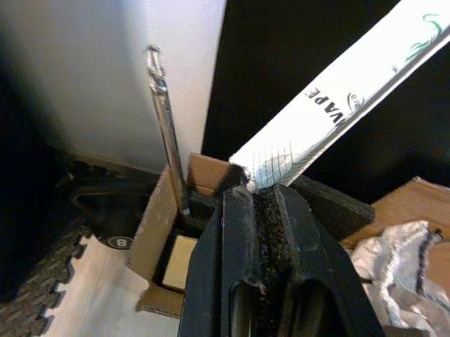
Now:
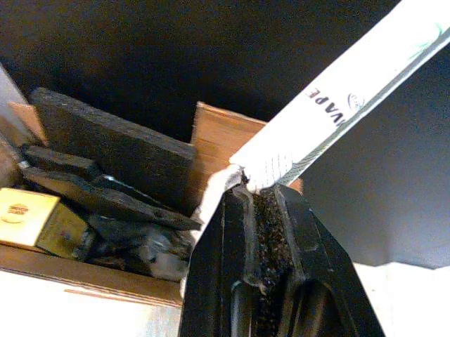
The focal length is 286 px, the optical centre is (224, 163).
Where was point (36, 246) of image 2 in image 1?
hidden
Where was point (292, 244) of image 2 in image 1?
on the gripper
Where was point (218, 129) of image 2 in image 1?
[415, 198]
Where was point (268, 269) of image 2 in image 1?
on the gripper
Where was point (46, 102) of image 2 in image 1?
hidden
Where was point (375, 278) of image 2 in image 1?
hidden
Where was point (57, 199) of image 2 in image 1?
hidden
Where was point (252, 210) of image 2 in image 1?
on the gripper
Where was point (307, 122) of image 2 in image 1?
moved
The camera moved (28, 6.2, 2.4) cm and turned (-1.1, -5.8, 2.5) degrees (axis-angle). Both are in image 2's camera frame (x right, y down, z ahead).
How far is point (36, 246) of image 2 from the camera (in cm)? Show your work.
In image 1: hidden, so can't triangulate
Depth by eye ≈ 37.6 cm
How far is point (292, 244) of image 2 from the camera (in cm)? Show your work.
In image 1: it moves with the camera, so can't triangulate
Depth by eye ≈ 6.5 cm
